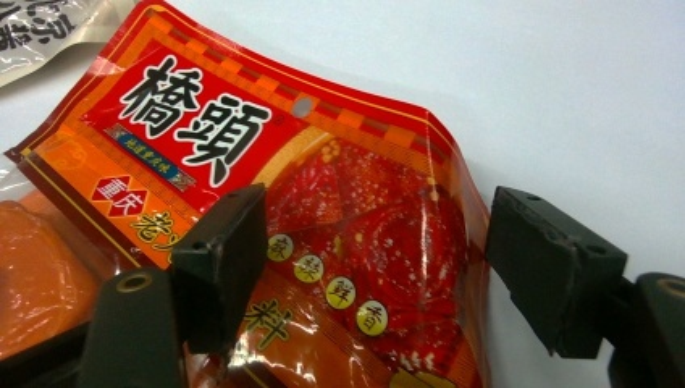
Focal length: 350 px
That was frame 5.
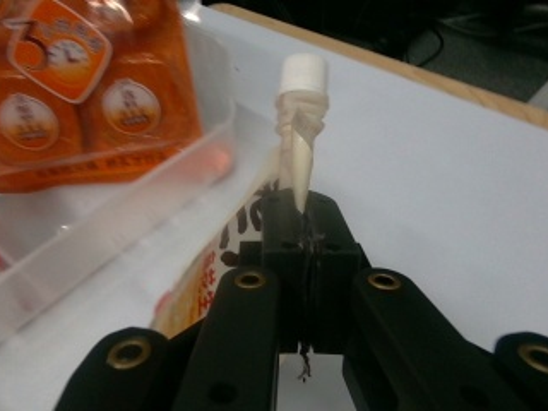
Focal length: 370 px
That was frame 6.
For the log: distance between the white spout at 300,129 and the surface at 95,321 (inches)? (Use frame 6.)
~7.2 inches
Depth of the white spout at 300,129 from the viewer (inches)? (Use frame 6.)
~3.8 inches
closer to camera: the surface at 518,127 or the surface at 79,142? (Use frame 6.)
the surface at 79,142
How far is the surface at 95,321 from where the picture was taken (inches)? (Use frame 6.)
~8.3 inches
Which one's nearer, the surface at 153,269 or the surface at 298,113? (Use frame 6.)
the surface at 298,113
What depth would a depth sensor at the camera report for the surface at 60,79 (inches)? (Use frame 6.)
~9.0 inches
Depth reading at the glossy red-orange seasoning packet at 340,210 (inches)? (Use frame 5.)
~4.0 inches
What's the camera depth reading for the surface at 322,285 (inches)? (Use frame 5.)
~3.8 inches
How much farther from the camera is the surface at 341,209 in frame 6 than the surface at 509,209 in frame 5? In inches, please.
6.7 inches
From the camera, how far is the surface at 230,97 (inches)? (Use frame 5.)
~5.2 inches
